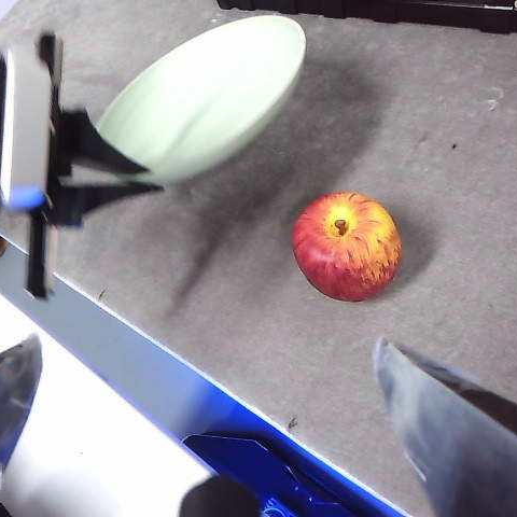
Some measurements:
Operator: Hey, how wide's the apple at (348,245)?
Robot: 6.9 cm
